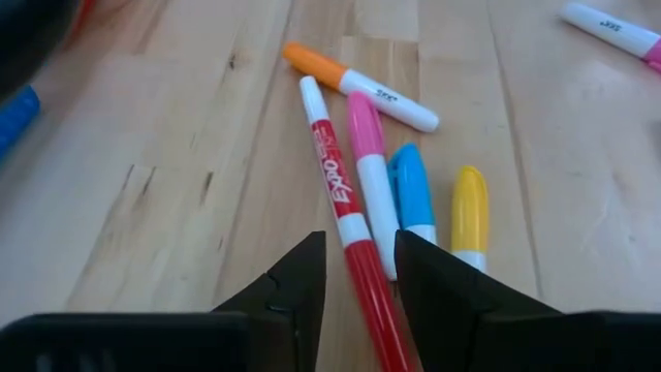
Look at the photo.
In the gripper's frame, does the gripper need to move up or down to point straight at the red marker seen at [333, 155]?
up
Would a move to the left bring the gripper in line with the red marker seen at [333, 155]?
yep
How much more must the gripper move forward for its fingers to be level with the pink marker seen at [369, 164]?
approximately 1.5 in
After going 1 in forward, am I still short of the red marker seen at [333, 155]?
yep
